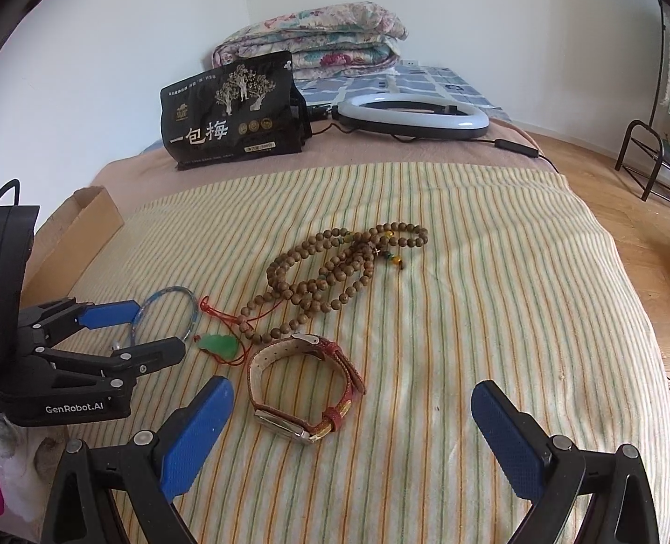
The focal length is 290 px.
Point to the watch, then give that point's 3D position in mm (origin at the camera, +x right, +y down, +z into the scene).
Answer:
(306,386), at (-17, 64, 151)

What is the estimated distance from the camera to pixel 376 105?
1.579 feet

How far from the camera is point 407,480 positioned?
108 millimetres

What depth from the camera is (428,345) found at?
15.8 centimetres

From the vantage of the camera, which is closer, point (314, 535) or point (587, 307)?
point (314, 535)

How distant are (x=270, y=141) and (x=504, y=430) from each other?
1.315ft

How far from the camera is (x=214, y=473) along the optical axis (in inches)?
4.68

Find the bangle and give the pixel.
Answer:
[166,314]

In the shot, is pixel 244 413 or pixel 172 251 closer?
pixel 244 413

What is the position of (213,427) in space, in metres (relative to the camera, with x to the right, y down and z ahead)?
(-0.044, 0.054, 0.084)

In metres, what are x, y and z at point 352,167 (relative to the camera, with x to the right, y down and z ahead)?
(0.019, -0.117, 0.307)

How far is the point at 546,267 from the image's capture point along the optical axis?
0.593 ft

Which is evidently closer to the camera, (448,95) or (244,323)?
(244,323)

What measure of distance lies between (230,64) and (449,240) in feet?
1.21

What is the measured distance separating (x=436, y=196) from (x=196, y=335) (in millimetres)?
232

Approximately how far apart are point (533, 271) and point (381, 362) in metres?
0.14

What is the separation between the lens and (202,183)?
0.35 meters

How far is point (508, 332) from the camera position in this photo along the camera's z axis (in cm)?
15.3

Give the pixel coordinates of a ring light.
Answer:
[413, 115]

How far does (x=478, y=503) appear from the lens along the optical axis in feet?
0.30
